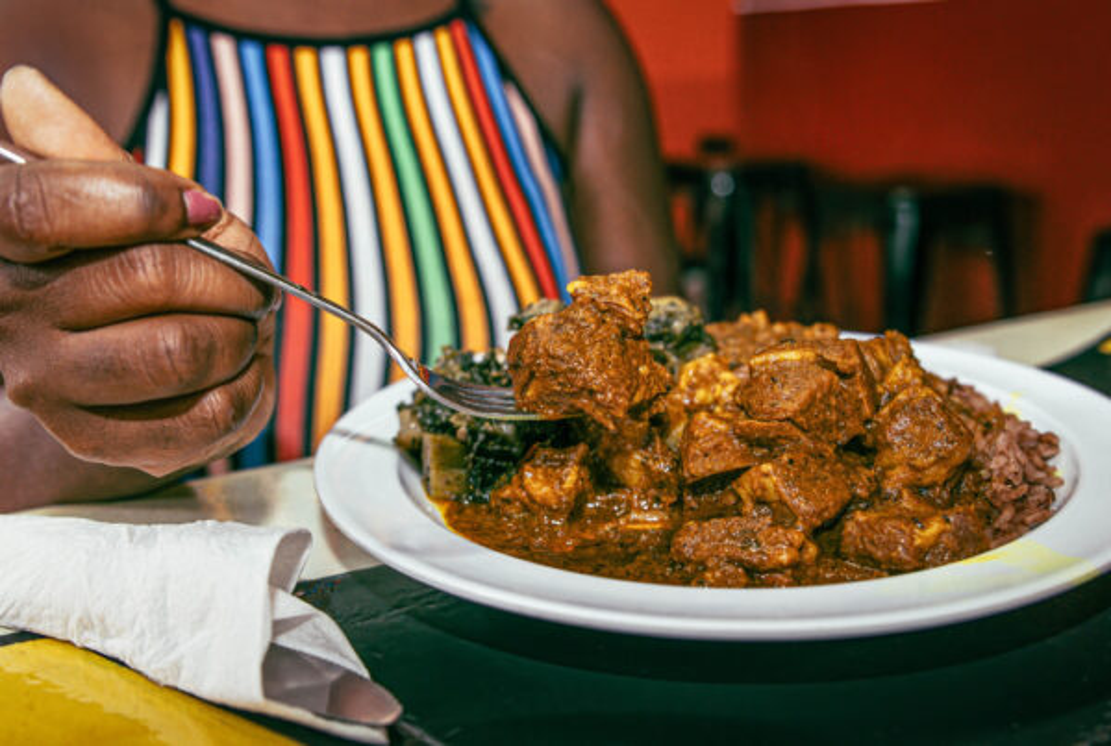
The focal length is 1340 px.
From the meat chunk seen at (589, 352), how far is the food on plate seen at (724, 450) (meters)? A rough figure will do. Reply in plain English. From the meat chunk seen at (589, 352) to the food on plate seen at (724, 450) it is 0.05 metres.
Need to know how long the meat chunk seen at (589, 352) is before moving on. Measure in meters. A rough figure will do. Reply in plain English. In real life, the meat chunk seen at (589, 352) is about 0.06 metres long.
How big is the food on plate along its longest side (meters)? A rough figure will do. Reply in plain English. The estimated length of the food on plate is 0.21 metres.
